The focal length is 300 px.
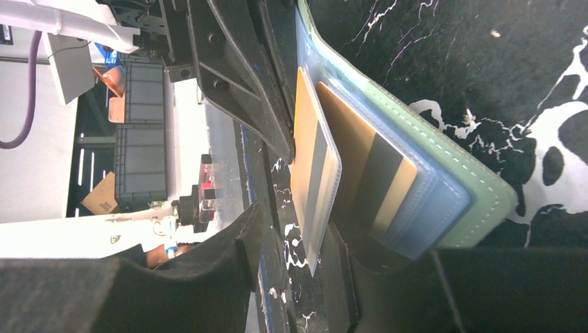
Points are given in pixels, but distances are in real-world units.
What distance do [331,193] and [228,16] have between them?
0.318ft

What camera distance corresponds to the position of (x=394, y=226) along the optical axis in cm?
10.1

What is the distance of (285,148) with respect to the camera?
156 millimetres

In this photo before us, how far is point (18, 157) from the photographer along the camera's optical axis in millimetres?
2301

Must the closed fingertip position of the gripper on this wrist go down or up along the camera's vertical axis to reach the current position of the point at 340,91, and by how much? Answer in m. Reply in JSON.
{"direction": "up", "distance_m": 0.048}

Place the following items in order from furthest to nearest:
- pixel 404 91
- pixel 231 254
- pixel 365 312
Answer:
pixel 404 91, pixel 231 254, pixel 365 312

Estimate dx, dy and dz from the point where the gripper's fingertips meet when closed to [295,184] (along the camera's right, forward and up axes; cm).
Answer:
(0.2, 1.7, 1.1)

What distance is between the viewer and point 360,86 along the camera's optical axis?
106mm

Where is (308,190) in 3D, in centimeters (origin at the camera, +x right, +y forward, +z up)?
(0.6, 14.0, -1.0)

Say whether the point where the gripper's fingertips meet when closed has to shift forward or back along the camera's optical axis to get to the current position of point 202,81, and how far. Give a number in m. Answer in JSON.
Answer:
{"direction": "forward", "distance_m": 0.034}

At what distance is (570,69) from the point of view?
0.07 metres

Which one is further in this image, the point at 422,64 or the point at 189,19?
the point at 189,19

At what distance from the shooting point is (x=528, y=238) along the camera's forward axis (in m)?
0.09

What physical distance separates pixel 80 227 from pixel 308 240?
2328mm

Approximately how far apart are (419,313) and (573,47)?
0.08 metres

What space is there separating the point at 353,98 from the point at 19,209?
9.652ft

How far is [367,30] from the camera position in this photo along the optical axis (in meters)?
0.15

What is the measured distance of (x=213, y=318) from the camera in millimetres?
62

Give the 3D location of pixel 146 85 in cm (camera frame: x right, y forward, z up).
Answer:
(-126.8, 256.2, 71.9)

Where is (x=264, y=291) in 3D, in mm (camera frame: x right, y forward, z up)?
(-37, 373, -151)

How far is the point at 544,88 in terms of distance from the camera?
8.0cm

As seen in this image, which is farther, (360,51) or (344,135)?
(360,51)

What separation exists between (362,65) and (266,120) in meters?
0.06

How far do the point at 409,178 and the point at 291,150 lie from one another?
0.08 metres

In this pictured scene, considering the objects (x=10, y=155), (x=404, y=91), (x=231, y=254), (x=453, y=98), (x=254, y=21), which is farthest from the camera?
(x=10, y=155)

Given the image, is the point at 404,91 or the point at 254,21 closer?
the point at 404,91

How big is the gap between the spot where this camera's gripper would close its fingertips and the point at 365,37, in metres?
0.10
